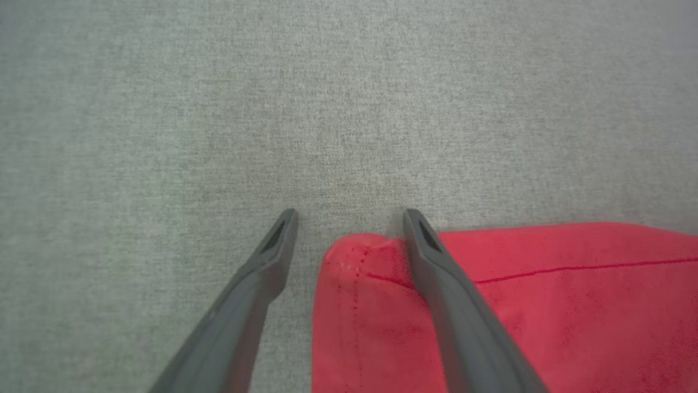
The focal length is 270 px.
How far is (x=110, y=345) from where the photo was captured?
8.4cm

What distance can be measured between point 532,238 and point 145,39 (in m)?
0.180

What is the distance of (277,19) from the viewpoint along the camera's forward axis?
118 mm

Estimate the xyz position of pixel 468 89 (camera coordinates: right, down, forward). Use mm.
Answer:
(54, -45, 119)

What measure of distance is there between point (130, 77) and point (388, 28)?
114 millimetres

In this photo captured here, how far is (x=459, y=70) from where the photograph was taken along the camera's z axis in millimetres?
122

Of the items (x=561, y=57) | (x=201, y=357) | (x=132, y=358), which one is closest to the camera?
(x=201, y=357)

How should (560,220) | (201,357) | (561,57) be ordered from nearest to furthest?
(201,357) < (560,220) < (561,57)

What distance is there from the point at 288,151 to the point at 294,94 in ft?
0.082

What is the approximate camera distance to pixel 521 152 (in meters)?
0.115

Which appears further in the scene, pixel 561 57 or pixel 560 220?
pixel 561 57

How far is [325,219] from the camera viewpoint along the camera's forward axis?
0.099m

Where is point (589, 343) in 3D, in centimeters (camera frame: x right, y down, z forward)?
(9.1, 5.9, 9.5)

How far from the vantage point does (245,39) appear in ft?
0.373

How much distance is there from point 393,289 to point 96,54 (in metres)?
0.153

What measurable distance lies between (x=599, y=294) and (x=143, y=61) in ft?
0.677

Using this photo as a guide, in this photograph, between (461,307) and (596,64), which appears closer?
(461,307)

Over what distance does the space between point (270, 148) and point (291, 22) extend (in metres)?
0.062

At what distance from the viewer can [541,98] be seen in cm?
12.4

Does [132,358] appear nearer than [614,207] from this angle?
Yes

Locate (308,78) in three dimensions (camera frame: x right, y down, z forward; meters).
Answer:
(-0.017, -0.047, 0.112)

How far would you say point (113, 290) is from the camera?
87mm

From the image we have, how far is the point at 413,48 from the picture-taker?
0.399 feet
